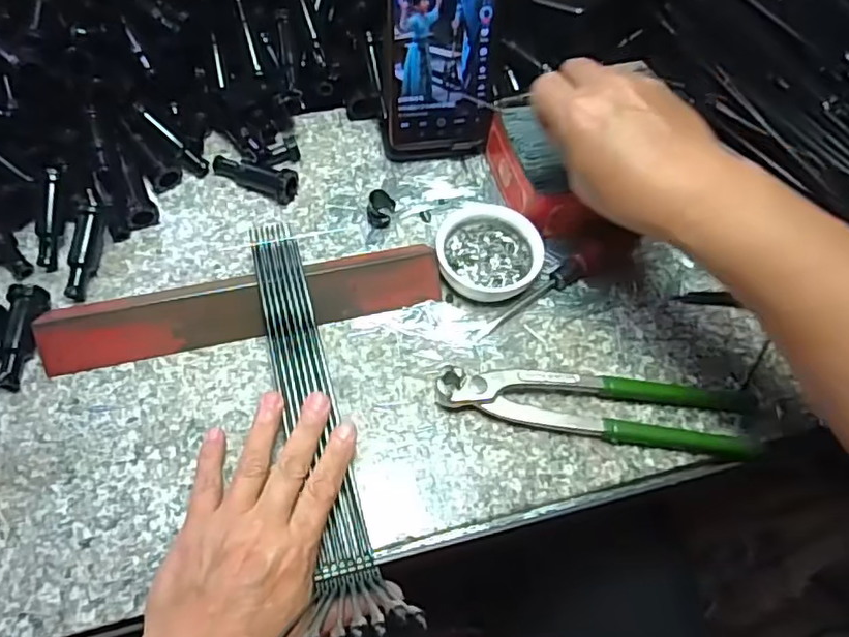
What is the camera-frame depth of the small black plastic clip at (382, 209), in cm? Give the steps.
Opposite edges: (381, 189), (381, 229)
Physical size across the line of sight ≈ 2.9 cm
Size in pixels = 229 − 189 = 40 px
Focal length ≈ 630 px
Distance from the camera = focal length × physical size / size in pixels = 630 × 2.9 / 40 = 45.7 cm
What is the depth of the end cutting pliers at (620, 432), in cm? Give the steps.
Opposite edges: (436, 401), (760, 446)
Physical size across the line of sight ≈ 20.3 cm
Size in pixels = √((760 − 436)² + (446 − 401)²) = 327 px
Distance from the camera = focal length × physical size / size in pixels = 630 × 20.3 / 327 = 39.1 cm
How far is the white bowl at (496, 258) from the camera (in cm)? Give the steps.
Opposite edges: (434, 251), (545, 251)
Physical size across the line of sight ≈ 7.6 cm
Size in pixels = 545 − 434 = 111 px
Distance from the camera = focal length × physical size / size in pixels = 630 × 7.6 / 111 = 43.1 cm
